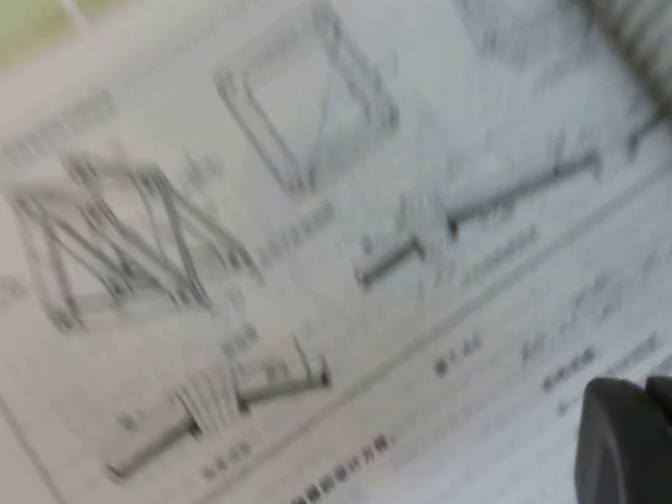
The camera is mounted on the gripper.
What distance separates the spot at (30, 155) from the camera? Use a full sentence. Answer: In camera coordinates, the spot at (30, 155) has a depth of 0.162 m.
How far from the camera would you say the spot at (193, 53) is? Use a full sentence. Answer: The spot at (193, 53) lies at roughly 0.171 m from the camera.
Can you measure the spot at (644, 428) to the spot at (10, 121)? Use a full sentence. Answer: The real-world distance between the spot at (644, 428) and the spot at (10, 121) is approximately 0.140 m.
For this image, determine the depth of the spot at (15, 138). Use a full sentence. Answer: The distance from the camera to the spot at (15, 138) is 0.163 m.
